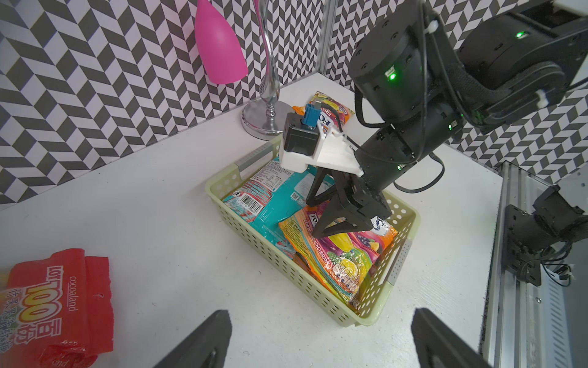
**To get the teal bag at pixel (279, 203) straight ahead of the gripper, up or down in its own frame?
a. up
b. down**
b

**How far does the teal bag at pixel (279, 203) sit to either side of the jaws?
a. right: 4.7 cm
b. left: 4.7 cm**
b

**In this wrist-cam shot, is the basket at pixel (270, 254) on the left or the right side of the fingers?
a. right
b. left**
b

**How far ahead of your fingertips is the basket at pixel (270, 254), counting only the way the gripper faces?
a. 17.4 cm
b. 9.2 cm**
a

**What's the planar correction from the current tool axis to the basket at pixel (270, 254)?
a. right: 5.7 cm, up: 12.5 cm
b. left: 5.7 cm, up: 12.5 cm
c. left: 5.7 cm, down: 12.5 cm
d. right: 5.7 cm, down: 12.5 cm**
c

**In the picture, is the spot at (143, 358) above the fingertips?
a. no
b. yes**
a

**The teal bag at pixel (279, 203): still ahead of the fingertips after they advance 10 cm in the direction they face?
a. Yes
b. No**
a

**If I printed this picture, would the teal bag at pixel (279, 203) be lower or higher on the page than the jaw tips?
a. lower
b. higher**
b

